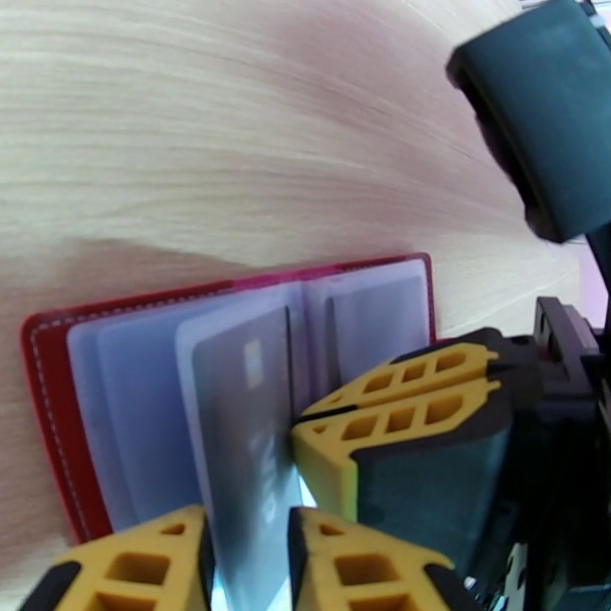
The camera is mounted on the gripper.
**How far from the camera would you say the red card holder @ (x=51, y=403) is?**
3.4 inches

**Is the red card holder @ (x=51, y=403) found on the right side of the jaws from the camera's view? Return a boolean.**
False

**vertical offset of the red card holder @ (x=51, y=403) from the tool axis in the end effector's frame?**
Up by 1.1 inches

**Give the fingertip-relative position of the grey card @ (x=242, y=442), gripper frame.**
Left by 0.1 inches / up by 0.3 inches / forward by 0.8 inches

